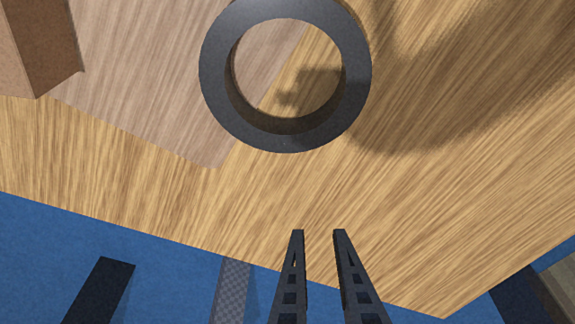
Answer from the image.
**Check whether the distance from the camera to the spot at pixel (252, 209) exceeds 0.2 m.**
yes

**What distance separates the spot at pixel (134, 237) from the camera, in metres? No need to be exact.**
1.73 m

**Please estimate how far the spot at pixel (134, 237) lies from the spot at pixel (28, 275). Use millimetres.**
876 mm

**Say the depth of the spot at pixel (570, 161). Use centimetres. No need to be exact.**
26 cm

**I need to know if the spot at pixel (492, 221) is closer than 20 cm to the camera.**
no

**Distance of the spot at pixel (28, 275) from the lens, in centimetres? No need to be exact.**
197 cm

